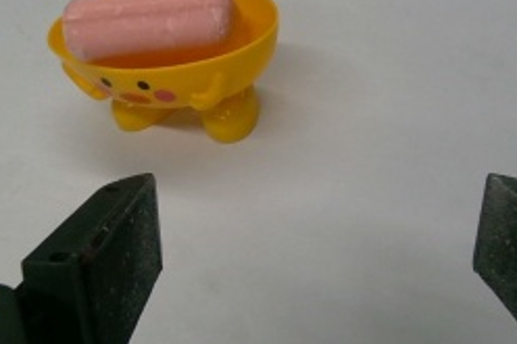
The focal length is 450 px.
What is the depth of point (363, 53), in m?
0.263
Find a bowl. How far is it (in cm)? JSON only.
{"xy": [197, 65], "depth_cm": 19.2}
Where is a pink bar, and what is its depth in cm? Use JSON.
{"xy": [144, 21], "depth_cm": 19.4}
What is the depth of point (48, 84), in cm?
30.7
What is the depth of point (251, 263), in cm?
19.5
